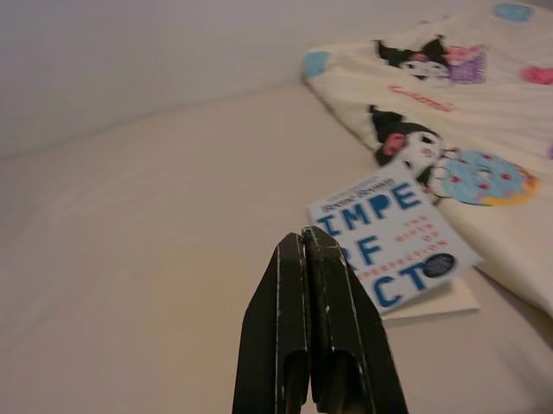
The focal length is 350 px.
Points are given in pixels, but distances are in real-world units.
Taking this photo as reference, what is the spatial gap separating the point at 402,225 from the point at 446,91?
456mm

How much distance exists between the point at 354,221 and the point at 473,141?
0.263 m

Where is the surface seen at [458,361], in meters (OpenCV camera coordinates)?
(0.167, 0.142, 0.325)

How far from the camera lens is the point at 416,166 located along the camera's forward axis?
1.627 ft

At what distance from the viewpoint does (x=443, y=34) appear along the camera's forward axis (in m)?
0.892

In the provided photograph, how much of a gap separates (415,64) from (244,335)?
0.892 meters

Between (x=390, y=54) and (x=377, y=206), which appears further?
(x=390, y=54)

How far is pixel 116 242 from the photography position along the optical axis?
511mm

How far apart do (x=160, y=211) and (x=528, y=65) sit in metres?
0.806

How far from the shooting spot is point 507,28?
87.0cm

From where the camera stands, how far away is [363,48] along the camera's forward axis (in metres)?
0.858

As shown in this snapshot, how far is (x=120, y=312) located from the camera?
41.5cm

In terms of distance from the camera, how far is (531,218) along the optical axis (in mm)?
403

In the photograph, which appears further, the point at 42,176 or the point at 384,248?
the point at 42,176

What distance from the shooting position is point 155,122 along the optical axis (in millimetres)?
838

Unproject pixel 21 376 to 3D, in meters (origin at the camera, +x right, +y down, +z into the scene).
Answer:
(-0.276, 0.180, 0.379)

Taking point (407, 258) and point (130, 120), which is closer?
point (407, 258)

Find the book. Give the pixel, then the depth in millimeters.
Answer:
[394,235], 398 millimeters
